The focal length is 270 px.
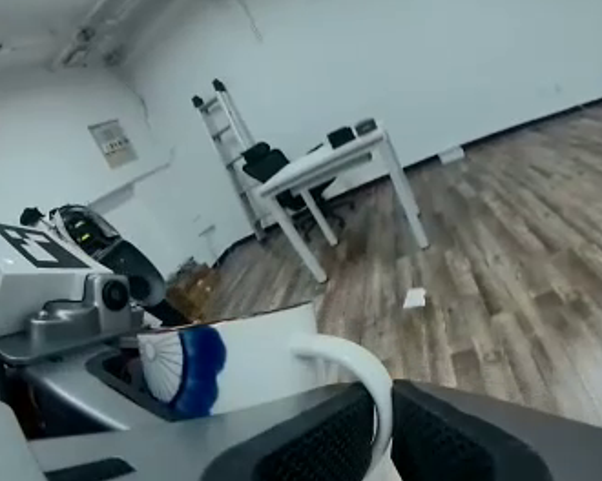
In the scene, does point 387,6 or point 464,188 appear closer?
point 464,188

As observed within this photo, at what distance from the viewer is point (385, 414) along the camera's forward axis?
94mm

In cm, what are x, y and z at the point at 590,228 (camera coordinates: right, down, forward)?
(137.9, -6.9, 86.6)

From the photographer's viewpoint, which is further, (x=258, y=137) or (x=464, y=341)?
(x=258, y=137)

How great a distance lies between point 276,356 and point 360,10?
3.328m

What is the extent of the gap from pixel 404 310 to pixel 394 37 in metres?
2.720

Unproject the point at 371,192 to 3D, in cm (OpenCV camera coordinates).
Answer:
(75.1, -53.9, 293.8)

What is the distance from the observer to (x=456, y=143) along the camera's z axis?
2.594 m

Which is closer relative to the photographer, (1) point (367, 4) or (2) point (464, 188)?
(2) point (464, 188)

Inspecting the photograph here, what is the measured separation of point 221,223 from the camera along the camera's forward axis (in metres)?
3.810

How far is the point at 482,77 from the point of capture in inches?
87.43

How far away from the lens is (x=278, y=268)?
2.517m

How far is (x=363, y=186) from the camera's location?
10.465 feet

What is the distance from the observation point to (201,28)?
2.852 metres

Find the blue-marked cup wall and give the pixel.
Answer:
(192, 363)

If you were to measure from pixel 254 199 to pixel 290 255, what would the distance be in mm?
1197

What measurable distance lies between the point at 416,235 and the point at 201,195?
9.837 ft

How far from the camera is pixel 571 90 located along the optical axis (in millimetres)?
1869
